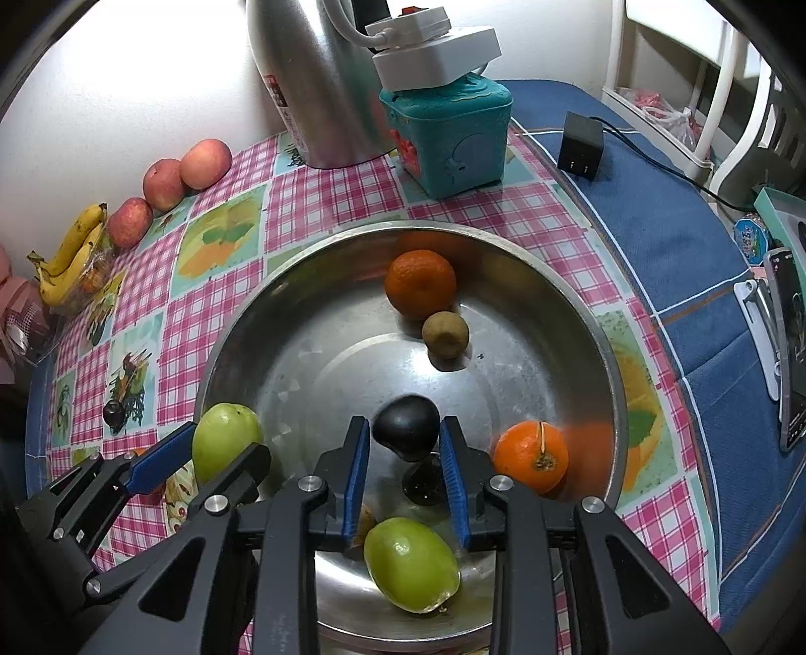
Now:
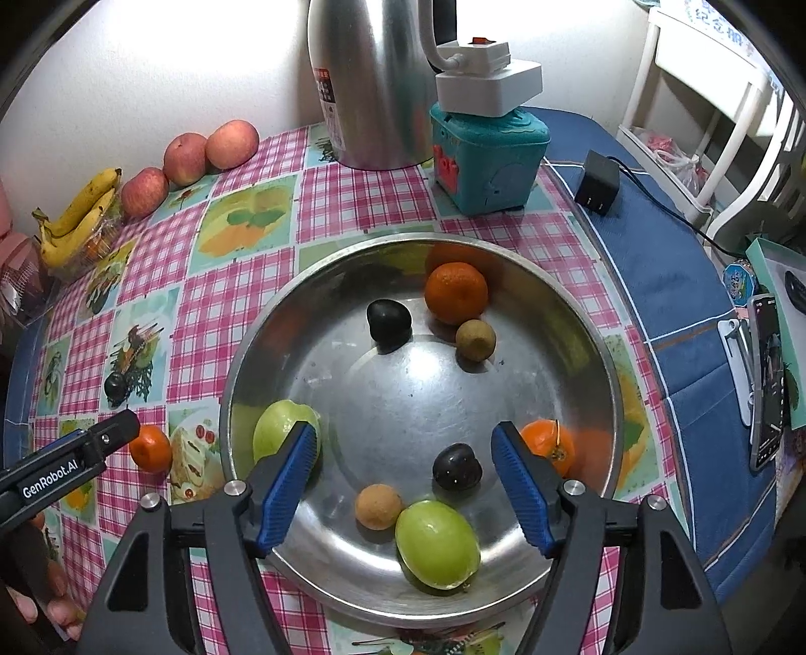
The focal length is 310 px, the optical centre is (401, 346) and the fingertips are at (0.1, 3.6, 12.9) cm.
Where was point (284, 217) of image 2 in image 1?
[253, 229]
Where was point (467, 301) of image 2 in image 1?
[428, 291]
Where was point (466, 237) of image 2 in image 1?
[431, 221]
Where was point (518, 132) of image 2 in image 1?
[471, 98]
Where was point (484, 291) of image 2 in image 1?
[450, 278]
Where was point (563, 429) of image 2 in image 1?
[553, 429]
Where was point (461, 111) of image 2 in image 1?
[405, 88]
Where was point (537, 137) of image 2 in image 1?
[495, 101]
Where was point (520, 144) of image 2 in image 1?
[475, 111]
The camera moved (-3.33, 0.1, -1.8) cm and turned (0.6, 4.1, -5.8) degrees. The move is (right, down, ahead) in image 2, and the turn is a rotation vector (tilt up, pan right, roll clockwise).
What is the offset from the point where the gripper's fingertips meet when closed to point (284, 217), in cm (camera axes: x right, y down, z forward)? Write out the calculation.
Match in image 1: (253, 229)
Lens distortion: too large to triangulate
Estimated depth ≈ 26.1 cm
Right of the camera ≈ -11.2 cm
Down from the camera ≈ -12.2 cm
Offset = (right, down, depth) - fingertips = (-11.2, -12.2, 26.1) - (0.1, 3.6, 12.9) = (-11.3, -15.8, 13.2) cm
Would closing now pinch that exact spot? no
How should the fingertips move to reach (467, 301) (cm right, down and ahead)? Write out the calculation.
Match in image 1: (428, 291)
Lens distortion: small
With the camera's turn undone = (428, 291) rotated by (-0.6, -4.1, 5.8) degrees = (411, 296)
Shift in x = 411 - 467 = -56 px
Pixels from centre = 411 - 401 = 10 px
Depth = (focal length × move right - pixels from centre × move ahead) / shift = (310 × (-3.33) - 10 × (-1.8)) / (-56) = (-1032.3 - (-18)) / (-56) = -1014.3 / (-56) = 18.1 cm
Right of the camera = (x - centre x) × depth / focal length = (467 - 401) × 18.1 / 310 = 3.9 cm
Down from the camera = (y - centre y) × depth / focal length = (301 - 346) × 18.1 / 310 = -2.6 cm
Offset = (right, down, depth) - fingertips = (3.9, -2.6, 18.1) - (0.1, 3.6, 12.9) = (3.8, -6.2, 5.2) cm
Would closing now pinch that exact spot? no
